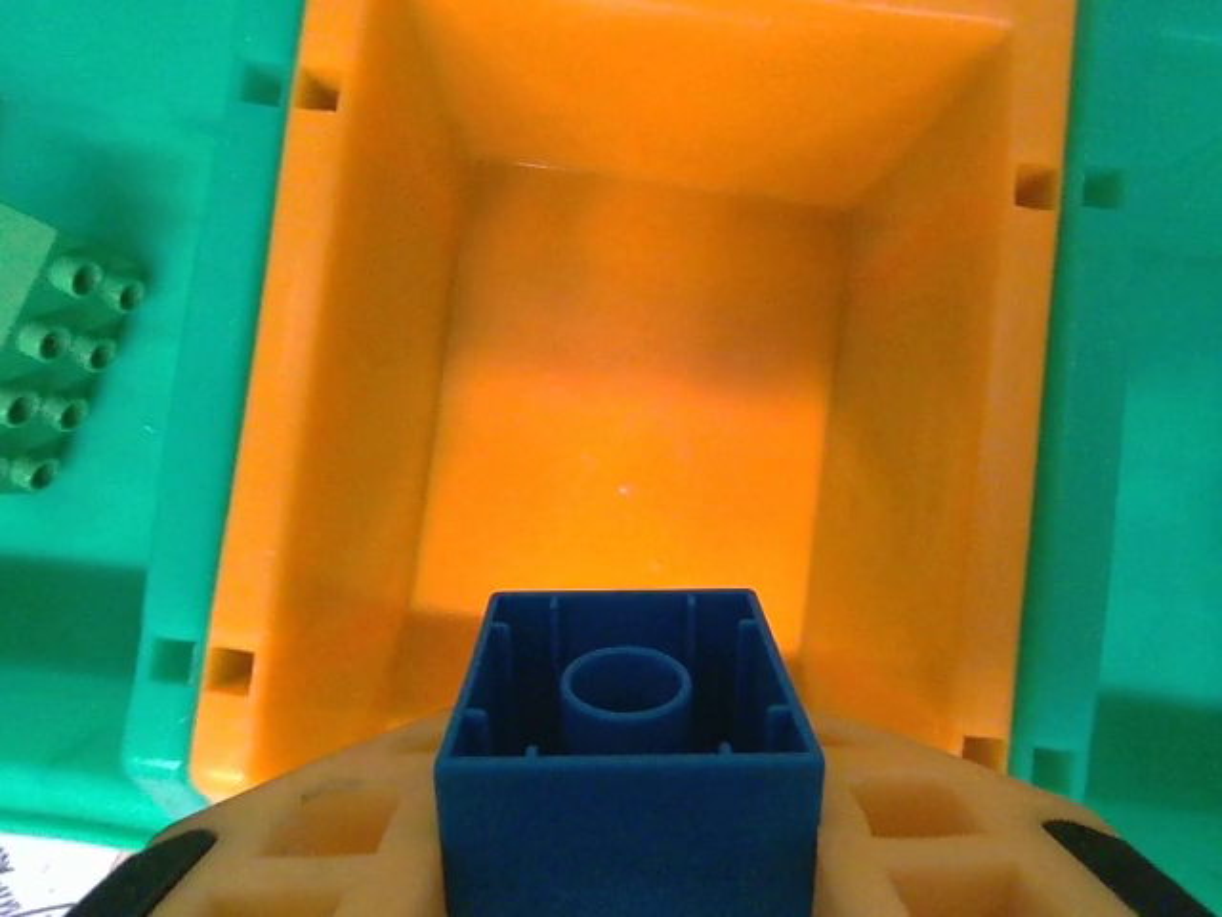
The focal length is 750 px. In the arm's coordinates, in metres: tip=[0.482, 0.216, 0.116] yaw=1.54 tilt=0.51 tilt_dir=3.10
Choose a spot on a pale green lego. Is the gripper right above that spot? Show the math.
Pale green lego: at (60, 373)
Where the gripper would land: (626, 742)
Error right in the image ≈ -0.132 m
Error up in the image ≈ 0.064 m
Image right, in the arm's axes = (cos(yaw), sin(yaw)) = (cos(1.54), sin(1.54)) = (0.031, 1.000)
Image up, in the arm's axes = (-sin(yaw), cos(yaw)) = (-1.000, 0.031)
Move = error right × image right + error up × image up = -0.132 × (0.031, 1.000) + 0.064 × (-1.000, 0.031) = (-0.068, -0.130) m
New position = tip + move = (0.482, 0.216) + (-0.068, -0.130) = (0.414, 0.086) m
Distance to move = √((-0.068)² + (-0.130)²) = 0.147 m
Lined up (within 0.02 m)? 0.147 ≥ 0.02, so no
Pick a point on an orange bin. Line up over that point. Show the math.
Orange bin: at (342, 383)
Where the gripper would land: (626, 742)
Error right in the image ≈ -0.046 m
Error up in the image ≈ 0.051 m
Image right, in the arm's axes = (cos(yaw), sin(yaw)) = (cos(1.54), sin(1.54)) = (0.031, 1.000)
Image up, in the arm's axes = (-sin(yaw), cos(yaw)) = (-1.000, 0.031)
Move = error right × image right + error up × image up = -0.046 × (0.031, 1.000) + 0.051 × (-1.000, 0.031) = (-0.052, -0.044) m
New position = tip + move = (0.482, 0.216) + (-0.052, -0.044) = (0.430, 0.172) m
Distance to move = √((-0.052)² + (-0.044)²) = 0.068 m
Lined up to begin with (within 0.02 m)? 0.068 ≥ 0.02, so no
